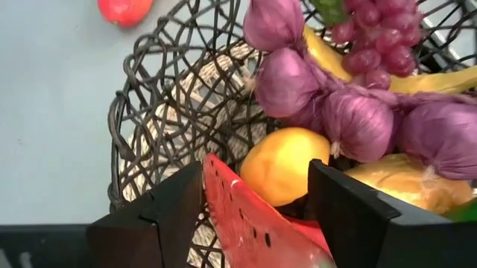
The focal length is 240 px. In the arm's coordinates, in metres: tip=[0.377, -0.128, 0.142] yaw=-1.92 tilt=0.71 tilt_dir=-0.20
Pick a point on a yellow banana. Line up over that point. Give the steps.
Yellow banana: at (417, 80)
Spot straight below the gripper: (263, 189)
Offset right in the picture ≈ 0.119 m
Offset up in the picture ≈ 0.080 m
Picture right, in the arm's axes = (cos(yaw), sin(yaw)) = (cos(-1.92), sin(-1.92)) = (-0.342, -0.940)
Picture up, in the arm's axes = (-sin(yaw), cos(yaw)) = (0.940, -0.342)
Move = offset right × picture right + offset up × picture up = 0.119 × (-0.342, -0.940) + 0.080 × (0.940, -0.342) = (0.035, -0.139) m
Goal = tip + move = (0.377, -0.128) + (0.035, -0.139) = (0.412, -0.267) m
Length of the move = √(0.035² + (-0.139)²) = 0.143 m
Already lined up (within 0.02 m)? 0.143 ≥ 0.02, so no
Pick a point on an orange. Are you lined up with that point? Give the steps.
Orange: at (283, 165)
Spot straight below the gripper: (263, 189)
Offset right in the picture ≈ 0.014 m
Offset up in the picture ≈ 0.016 m
Picture right, in the arm's axes = (cos(yaw), sin(yaw)) = (cos(-1.92), sin(-1.92)) = (-0.342, -0.940)
Picture up, in the arm's axes = (-sin(yaw), cos(yaw)) = (0.940, -0.342)
Move = offset right × picture right + offset up × picture up = 0.014 × (-0.342, -0.940) + 0.016 × (0.940, -0.342) = (0.010, -0.019) m
Goal = tip + move = (0.377, -0.128) + (0.010, -0.019) = (0.387, -0.147) m
Length of the move = √(0.010² + (-0.019)²) = 0.021 m
Lined up (within 0.02 m)? 0.021 ≥ 0.02, so no
